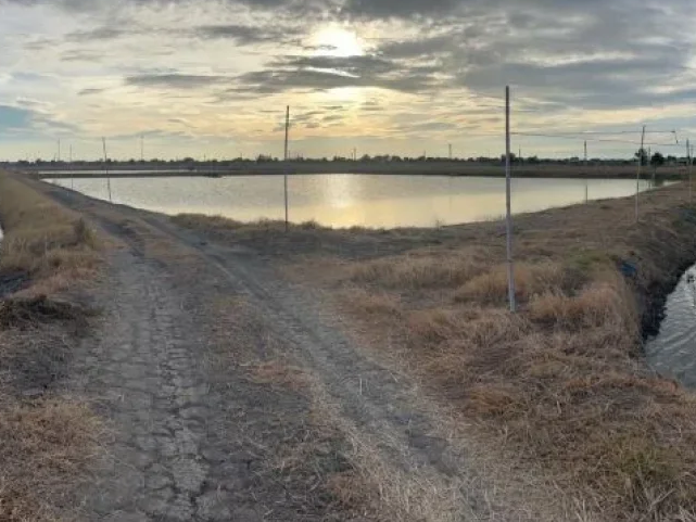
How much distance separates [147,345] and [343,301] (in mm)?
4969

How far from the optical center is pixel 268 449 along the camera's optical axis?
7.58 metres

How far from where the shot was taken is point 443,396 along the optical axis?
30.5 feet

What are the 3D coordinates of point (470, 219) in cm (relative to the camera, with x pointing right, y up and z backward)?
(884, 297, -4709)

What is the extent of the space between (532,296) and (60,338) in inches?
366

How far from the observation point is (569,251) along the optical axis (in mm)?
22329

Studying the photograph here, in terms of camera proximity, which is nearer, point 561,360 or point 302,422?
point 302,422

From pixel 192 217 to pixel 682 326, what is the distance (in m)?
25.8

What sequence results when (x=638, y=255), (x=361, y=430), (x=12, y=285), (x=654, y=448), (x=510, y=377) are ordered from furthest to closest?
(x=638, y=255) > (x=12, y=285) > (x=510, y=377) > (x=361, y=430) > (x=654, y=448)

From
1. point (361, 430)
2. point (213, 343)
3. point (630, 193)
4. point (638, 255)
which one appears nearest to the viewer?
point (361, 430)

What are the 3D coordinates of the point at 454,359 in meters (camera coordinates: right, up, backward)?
(1.70, -1.58, -10.47)

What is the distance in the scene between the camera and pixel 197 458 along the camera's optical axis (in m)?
7.33

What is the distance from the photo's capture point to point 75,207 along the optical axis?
47728 mm

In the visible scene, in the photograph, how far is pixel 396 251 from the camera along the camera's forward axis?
24.4 m

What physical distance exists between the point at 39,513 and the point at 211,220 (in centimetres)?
2886

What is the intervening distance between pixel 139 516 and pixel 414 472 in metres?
2.78

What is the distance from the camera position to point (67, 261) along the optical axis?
19262 mm

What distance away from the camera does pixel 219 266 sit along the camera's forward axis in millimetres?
20495

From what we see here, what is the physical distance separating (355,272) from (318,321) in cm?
452

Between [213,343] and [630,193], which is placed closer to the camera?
[213,343]

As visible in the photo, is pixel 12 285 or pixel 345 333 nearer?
pixel 345 333

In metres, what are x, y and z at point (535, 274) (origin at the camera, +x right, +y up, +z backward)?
(4.56, -0.32, -15.85)

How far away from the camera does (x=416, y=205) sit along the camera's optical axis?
62.7 m
